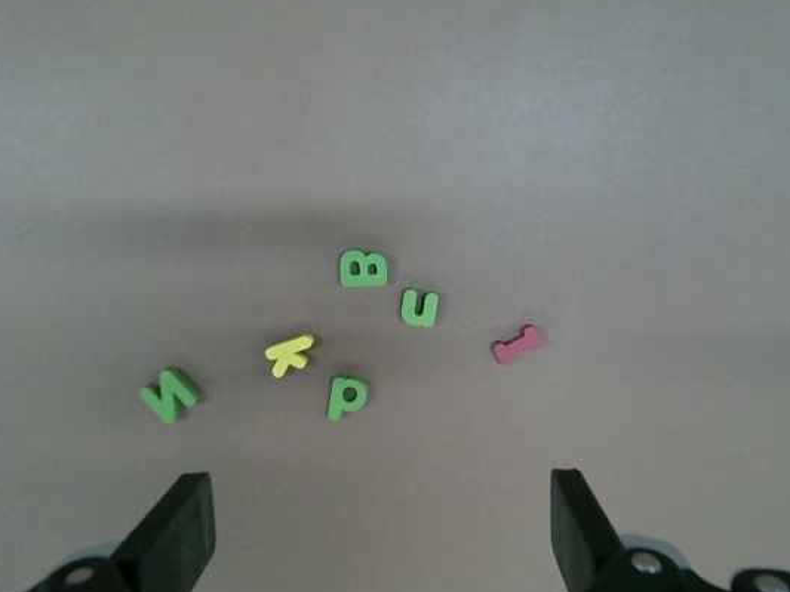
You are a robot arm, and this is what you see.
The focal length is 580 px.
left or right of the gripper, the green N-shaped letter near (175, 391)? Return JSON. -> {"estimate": "left"}
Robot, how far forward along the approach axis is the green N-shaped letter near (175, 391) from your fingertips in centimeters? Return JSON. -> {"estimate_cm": 23.3}
